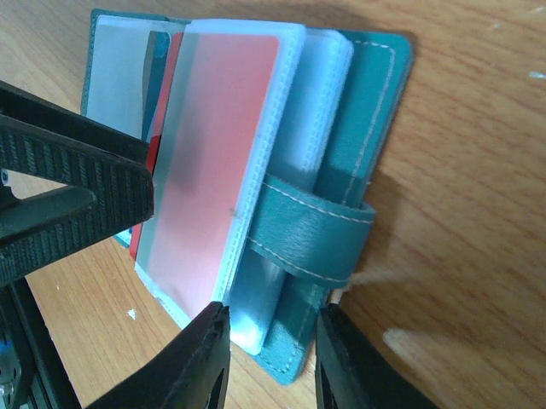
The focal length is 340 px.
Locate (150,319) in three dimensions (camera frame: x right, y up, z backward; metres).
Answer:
(-0.057, -0.055, -0.156)

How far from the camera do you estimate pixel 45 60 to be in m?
0.23

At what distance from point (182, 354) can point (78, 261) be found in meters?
0.17

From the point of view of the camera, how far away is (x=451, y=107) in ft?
0.25

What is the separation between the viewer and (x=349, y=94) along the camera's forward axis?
86 mm

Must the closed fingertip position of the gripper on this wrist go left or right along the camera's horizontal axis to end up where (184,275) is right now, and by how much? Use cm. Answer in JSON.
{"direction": "left", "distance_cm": 3.0}

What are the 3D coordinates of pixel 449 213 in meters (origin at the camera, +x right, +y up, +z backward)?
(0.041, -0.002, -0.077)

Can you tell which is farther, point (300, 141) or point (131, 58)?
point (131, 58)

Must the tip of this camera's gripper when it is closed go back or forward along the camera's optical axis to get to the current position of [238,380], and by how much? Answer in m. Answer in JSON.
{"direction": "forward", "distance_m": 0.026}

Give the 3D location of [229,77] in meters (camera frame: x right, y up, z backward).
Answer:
(-0.012, 0.035, -0.092)

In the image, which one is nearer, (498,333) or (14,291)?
(498,333)

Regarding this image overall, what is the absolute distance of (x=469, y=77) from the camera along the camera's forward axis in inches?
2.90

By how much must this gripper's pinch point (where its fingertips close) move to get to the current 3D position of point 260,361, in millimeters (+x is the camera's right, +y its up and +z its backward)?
(-5, -18, -11)

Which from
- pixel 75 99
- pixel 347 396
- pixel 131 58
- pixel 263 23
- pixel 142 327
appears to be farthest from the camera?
pixel 75 99

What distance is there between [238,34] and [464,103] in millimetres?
59

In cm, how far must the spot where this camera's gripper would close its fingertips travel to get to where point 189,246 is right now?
3.4

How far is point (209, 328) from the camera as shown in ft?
0.24

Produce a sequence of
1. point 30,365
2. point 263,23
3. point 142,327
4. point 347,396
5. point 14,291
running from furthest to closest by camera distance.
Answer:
point 14,291 → point 30,365 → point 142,327 → point 263,23 → point 347,396

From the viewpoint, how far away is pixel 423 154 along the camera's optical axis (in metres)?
0.08

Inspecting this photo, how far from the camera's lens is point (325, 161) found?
0.09 m

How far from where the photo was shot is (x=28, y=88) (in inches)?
9.83

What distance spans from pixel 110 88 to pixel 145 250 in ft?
0.25

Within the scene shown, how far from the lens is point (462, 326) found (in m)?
0.08

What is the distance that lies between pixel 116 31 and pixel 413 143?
132mm

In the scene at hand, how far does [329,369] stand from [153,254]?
0.237ft

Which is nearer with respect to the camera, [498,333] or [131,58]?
[498,333]

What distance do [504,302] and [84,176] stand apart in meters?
0.10
